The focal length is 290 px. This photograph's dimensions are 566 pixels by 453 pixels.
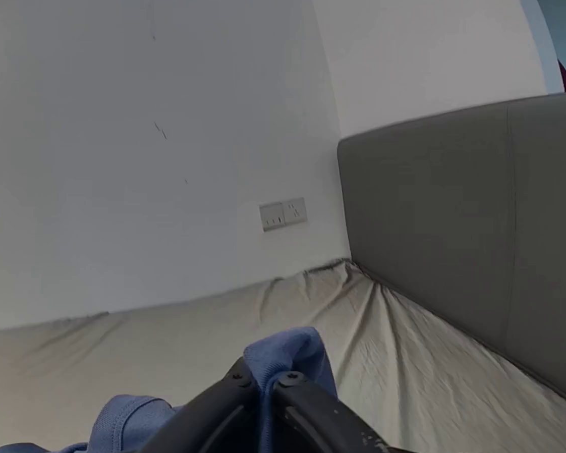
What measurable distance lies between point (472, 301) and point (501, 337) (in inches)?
4.04

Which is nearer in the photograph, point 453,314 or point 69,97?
point 453,314

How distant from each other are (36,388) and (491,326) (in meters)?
1.139

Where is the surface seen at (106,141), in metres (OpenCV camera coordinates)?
(-0.643, -0.318, 0.893)

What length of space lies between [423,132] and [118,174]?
0.980 m

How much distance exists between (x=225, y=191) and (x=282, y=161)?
0.784ft

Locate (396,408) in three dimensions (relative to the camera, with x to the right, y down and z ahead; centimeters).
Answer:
(20.5, 31.8, 41.4)

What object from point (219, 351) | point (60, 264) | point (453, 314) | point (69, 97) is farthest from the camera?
point (60, 264)

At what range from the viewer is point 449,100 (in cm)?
54.4

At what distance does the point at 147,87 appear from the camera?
35.36 inches

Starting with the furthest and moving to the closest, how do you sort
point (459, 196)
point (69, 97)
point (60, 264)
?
point (60, 264) → point (69, 97) → point (459, 196)

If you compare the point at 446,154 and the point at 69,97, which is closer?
the point at 446,154

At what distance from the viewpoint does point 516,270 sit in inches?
15.67

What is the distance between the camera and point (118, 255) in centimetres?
96.3

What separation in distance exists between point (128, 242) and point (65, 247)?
278 mm

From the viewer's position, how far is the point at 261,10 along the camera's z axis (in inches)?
37.15

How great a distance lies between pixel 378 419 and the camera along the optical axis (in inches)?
15.84

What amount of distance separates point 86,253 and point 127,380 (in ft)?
1.912

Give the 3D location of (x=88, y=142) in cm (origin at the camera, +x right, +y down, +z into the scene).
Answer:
(-71.8, -32.1, 87.5)

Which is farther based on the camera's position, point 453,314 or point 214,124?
point 214,124

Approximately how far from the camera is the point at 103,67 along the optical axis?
0.840 metres

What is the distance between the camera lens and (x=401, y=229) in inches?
29.48

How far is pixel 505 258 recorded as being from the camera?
0.421 metres
